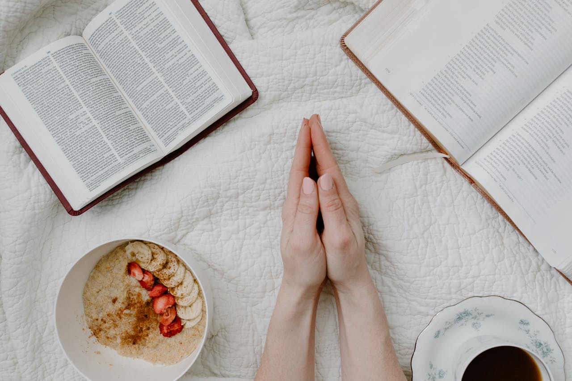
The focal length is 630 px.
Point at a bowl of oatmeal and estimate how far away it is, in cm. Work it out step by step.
Pixel: (134, 311)
Edges: (56, 330), (210, 292)
Size in the image = sqrt((210 - 56)^2 + (330 - 292)^2) = 159 px
Real size ≈ 16.0 cm
Depth = focal length * real size / size in the image = 630 * 16.0 / 159 = 63.4 cm
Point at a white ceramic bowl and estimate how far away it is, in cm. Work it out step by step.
Pixel: (99, 353)
Edges: (56, 323), (210, 324)
Size in the image = sqrt((210 - 56)^2 + (324 - 323)^2) = 154 px
Real size ≈ 15.4 cm
Depth = focal length * real size / size in the image = 630 * 15.4 / 154 = 63.0 cm
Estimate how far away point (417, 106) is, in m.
0.621
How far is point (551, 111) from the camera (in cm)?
58.6
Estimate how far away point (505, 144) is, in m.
0.601
